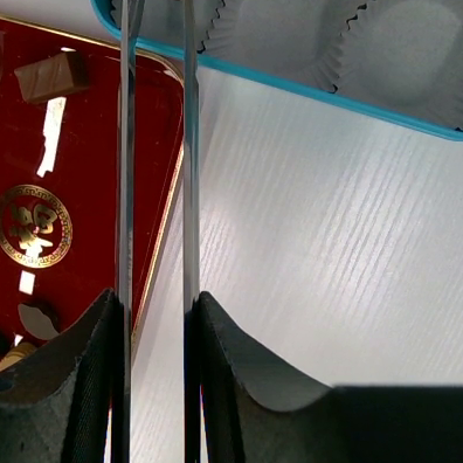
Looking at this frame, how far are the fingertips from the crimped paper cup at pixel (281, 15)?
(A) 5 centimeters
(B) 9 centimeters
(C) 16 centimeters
C
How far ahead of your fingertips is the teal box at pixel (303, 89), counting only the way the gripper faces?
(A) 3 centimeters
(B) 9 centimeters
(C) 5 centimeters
B
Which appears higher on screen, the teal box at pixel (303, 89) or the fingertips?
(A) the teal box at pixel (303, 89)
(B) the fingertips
A
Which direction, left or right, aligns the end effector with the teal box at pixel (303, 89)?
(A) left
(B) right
B
